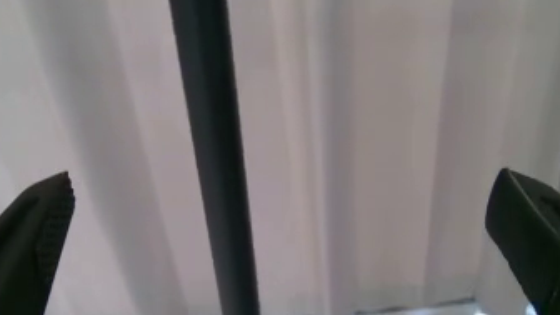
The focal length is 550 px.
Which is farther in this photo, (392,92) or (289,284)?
(289,284)

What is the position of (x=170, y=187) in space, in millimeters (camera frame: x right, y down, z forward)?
(-234, 64, 1122)

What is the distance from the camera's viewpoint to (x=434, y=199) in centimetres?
117.5

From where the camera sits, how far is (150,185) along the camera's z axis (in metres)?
1.105

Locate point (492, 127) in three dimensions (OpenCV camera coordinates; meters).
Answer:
(0.411, -0.056, 1.099)

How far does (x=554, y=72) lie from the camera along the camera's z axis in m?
0.994

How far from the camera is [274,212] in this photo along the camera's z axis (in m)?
1.164

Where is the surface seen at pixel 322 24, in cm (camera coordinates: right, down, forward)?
(6.5, -21.4, 90.5)

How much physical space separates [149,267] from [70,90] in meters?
0.436

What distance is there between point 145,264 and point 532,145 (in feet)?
2.661

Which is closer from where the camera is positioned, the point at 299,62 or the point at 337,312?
the point at 299,62

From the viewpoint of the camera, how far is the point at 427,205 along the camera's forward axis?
118.3cm

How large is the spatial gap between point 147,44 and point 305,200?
1.429 feet

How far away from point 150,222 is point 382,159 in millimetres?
500

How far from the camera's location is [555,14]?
952 millimetres

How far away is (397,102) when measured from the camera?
104.5 cm

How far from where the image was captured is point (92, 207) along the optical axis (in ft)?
3.232

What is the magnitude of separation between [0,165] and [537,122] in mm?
1033

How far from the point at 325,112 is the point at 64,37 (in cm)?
45.4

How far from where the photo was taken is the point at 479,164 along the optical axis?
114.1 cm
